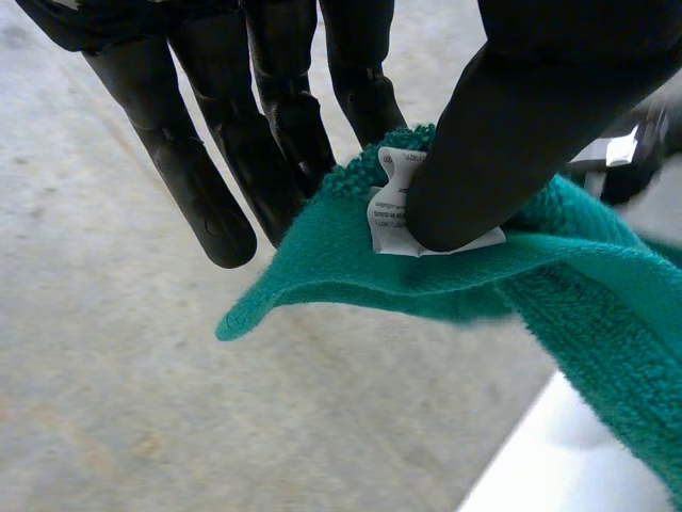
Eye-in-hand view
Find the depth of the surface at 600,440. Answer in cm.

The surface at 600,440 sits about 58.1 centimeters away.

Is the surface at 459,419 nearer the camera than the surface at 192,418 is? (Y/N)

N.

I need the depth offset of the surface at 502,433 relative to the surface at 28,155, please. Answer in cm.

11.0 centimeters farther.

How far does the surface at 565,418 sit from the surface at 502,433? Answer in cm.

Estimated: 11.3 centimeters.

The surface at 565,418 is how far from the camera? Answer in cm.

That's 67.1 centimeters.

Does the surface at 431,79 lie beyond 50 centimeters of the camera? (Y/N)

Y.

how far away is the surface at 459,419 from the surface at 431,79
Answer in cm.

Best guess: 70.9 centimeters.

